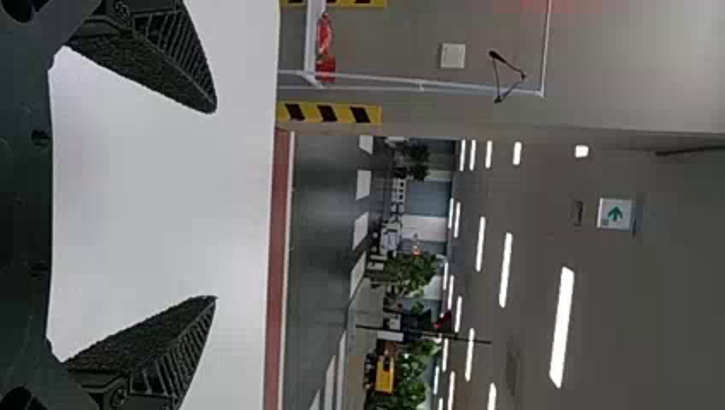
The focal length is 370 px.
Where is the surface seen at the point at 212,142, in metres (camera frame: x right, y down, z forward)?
(-0.152, -0.062, 0.374)

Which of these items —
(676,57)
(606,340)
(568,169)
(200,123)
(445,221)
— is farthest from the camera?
(445,221)

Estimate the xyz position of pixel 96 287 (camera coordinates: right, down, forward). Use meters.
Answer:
(-0.181, 0.057, 0.249)

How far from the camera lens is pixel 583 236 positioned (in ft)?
11.928

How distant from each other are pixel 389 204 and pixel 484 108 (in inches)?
395.20

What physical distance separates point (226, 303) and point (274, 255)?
263.3 cm

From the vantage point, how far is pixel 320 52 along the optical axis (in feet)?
6.006

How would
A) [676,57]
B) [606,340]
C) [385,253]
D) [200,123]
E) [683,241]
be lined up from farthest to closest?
[385,253] → [606,340] → [683,241] → [676,57] → [200,123]

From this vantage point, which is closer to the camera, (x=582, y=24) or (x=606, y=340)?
(x=582, y=24)

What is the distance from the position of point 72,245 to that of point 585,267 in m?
4.073

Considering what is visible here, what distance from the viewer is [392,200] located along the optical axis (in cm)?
1202.1

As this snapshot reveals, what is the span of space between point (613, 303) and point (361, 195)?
16.501 ft

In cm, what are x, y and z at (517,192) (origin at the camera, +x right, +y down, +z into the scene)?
(258.0, -18.9, 617.2)

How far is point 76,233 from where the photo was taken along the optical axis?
231 mm

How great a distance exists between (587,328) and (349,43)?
3.257m

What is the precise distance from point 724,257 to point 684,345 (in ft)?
1.997

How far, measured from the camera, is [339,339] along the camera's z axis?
6074 millimetres

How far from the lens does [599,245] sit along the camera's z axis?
10.888 feet

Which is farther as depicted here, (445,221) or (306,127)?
(445,221)

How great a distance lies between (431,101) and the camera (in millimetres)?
2002

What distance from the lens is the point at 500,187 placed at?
737.4cm

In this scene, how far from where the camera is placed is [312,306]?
4.282 m

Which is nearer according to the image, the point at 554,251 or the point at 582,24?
the point at 582,24
